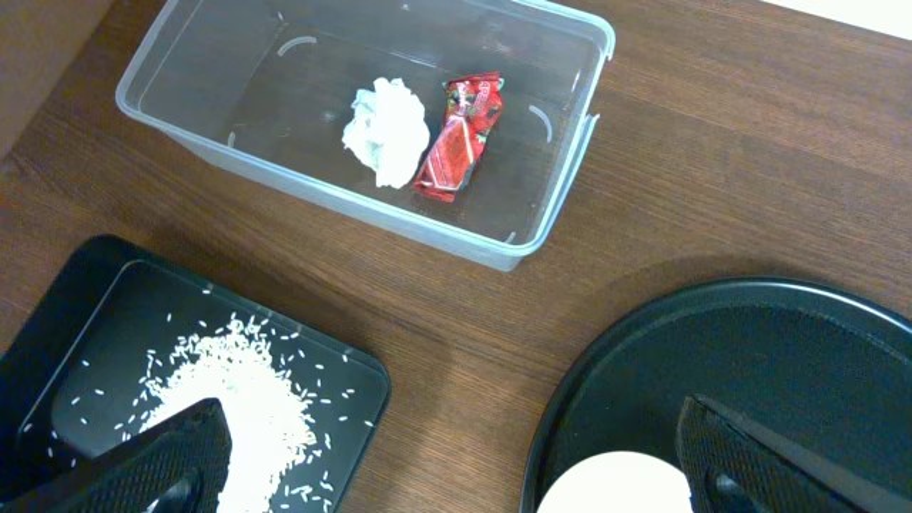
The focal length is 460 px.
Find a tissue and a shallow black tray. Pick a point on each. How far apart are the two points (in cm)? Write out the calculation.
Tissue: at (388, 134), depth ≈ 37.3 cm
Shallow black tray: at (780, 346), depth ≈ 35.1 cm
Offset across the image ≈ 34.6 cm
Depth offset = 37.3 - 35.1 = 2.2 cm
Straight-line distance = √(offset across the image² + depth offset²) = √(34.6² + 2.2²) = 34.7 cm
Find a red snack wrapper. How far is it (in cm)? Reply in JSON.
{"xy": [473, 91], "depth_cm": 39.4}
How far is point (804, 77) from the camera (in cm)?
42.1
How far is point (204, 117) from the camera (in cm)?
39.6
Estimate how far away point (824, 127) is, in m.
0.406
